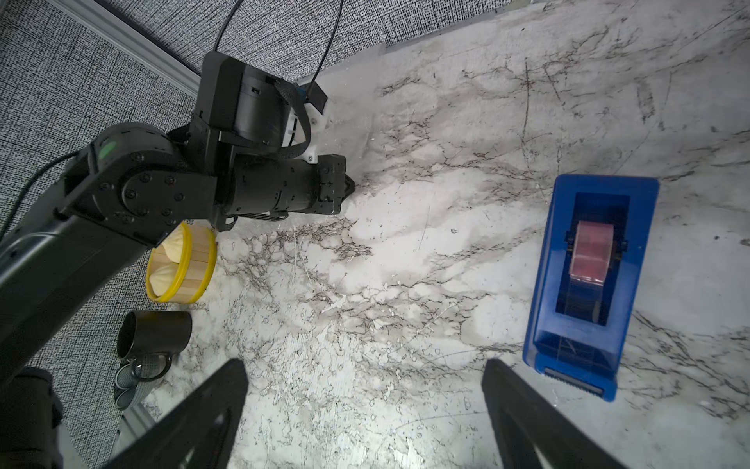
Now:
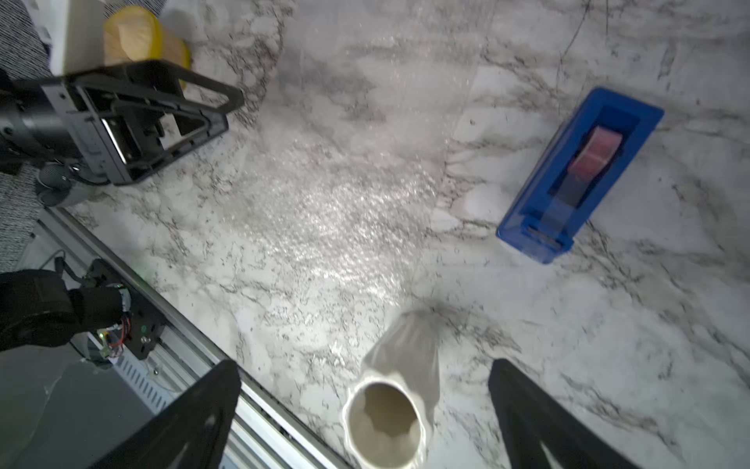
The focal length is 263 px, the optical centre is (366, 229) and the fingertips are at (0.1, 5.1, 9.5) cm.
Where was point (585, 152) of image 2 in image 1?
[576, 256]
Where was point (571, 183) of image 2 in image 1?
[579, 293]
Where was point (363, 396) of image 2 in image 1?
out of view
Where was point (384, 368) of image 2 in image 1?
out of view
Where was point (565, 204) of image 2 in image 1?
[583, 321]
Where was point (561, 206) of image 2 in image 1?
[580, 325]
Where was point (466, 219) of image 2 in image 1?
[484, 346]
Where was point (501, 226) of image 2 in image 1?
[525, 351]
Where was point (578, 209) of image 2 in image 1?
[604, 323]
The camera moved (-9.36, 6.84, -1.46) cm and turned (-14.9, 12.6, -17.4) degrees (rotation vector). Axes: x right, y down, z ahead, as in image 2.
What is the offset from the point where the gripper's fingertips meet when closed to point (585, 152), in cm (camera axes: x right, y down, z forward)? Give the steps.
Match in image 1: (576, 256)
Lens distortion: small
Corrected for the turn = (576, 256) rotated by (14.9, -12.6, 17.4) degrees = (487, 234)
Disparity in x = 487 - 585 = -98 px
Pixels from centre = 487 - 366 = 121 px
Depth = (focal length × move right - pixels from centre × move ahead) / disparity = (263 × (-9.36) - 121 × (-1.46)) / (-98) = (-2461.68 - (-176.66)) / (-98) = -2285.02 / (-98) = 23.3 cm
Right of the camera ≈ 19.5 cm
Down from the camera ≈ -6.4 cm
Offset = (right, down, depth) - fingertips = (19.5, -6.4, 23.3) - (0.1, 5.1, 9.5) = (19.4, -11.5, 13.8) cm
Is that point where the fingertips would close? no
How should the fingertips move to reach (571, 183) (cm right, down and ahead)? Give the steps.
Match in image 1: (579, 293)
Lens distortion: small
Corrected for the turn = (579, 293) rotated by (14.9, -12.6, 17.4) degrees = (476, 263)
Disparity in x = 476 - 571 = -95 px
Pixels from centre = 476 - 366 = 110 px
Depth = (focal length × move right - pixels from centre × move ahead) / disparity = (263 × (-9.36) - 110 × (-1.46)) / (-95) = (-2461.68 - (-160.6)) / (-95) = -2301.08 / (-95) = 24.2 cm
Right of the camera ≈ 19.0 cm
Down from the camera ≈ -4.0 cm
Offset = (right, down, depth) - fingertips = (19.0, -4.0, 24.2) - (0.1, 5.1, 9.5) = (18.9, -9.1, 14.7) cm
Is that point where the fingertips would close? no
